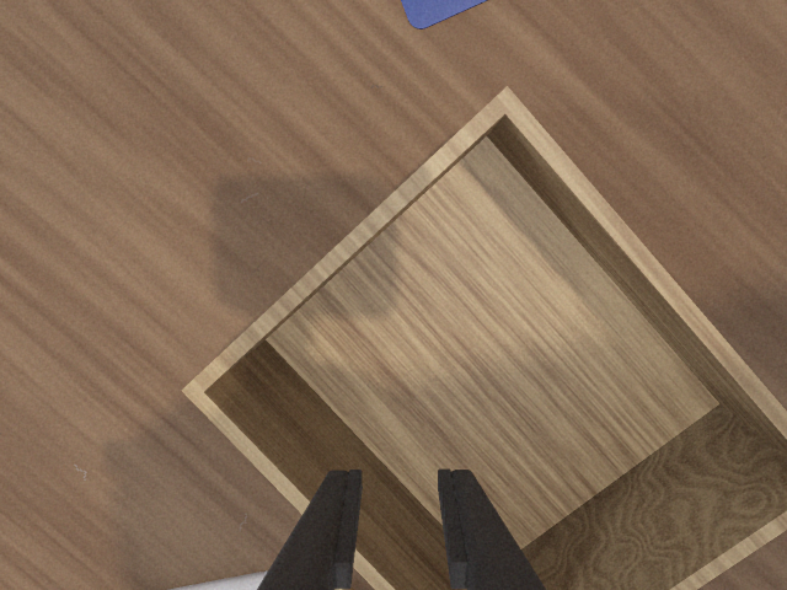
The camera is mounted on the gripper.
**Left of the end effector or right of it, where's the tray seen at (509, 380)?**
Right.

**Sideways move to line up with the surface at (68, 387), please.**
Left by 0.09 m.

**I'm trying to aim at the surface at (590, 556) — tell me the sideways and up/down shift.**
Right by 0.04 m, down by 0.03 m.

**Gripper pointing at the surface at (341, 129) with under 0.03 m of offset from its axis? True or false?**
False.

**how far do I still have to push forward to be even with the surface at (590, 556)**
0.02 m.

